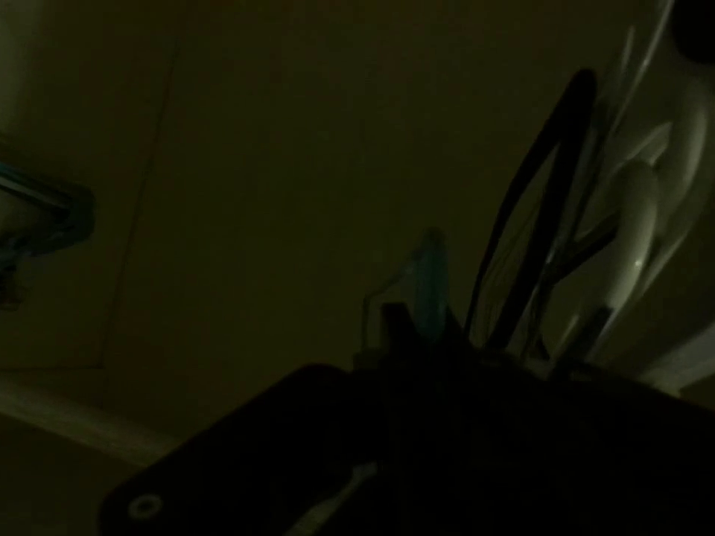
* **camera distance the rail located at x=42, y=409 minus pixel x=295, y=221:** -0.379 meters
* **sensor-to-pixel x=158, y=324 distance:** 0.842 meters
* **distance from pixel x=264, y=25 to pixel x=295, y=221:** 0.317 meters
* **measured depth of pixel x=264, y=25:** 0.846 meters
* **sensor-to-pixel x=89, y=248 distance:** 0.783 meters
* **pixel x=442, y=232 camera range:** 0.747 meters
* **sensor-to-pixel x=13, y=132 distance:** 0.638 meters
